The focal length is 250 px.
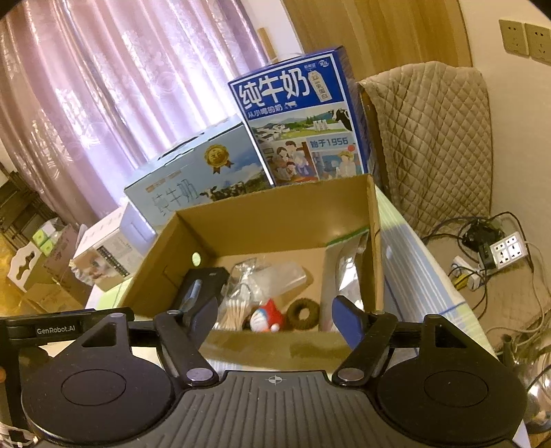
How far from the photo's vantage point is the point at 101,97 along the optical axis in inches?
40.29

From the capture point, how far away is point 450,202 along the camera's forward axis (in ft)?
2.090

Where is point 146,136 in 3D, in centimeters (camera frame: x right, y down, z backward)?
(-73.1, -57.8, -125.6)

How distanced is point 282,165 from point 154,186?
0.901 ft

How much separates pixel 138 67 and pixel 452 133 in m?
1.438

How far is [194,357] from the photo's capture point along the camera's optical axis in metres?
0.065

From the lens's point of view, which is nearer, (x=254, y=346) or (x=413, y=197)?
(x=254, y=346)

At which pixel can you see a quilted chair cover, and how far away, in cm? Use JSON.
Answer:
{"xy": [430, 138], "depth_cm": 51.5}

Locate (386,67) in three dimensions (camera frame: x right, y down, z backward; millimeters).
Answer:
(264, -403, -467)

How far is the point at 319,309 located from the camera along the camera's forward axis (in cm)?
34.2

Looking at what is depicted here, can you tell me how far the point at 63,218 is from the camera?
146.3 cm

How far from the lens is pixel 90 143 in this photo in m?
1.195

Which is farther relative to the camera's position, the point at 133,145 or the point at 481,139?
the point at 133,145

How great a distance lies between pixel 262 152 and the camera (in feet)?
1.774

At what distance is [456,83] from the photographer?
0.443 meters

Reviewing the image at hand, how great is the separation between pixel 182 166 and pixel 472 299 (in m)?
0.766

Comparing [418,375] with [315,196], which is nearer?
[418,375]

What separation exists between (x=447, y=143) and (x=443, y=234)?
0.972ft
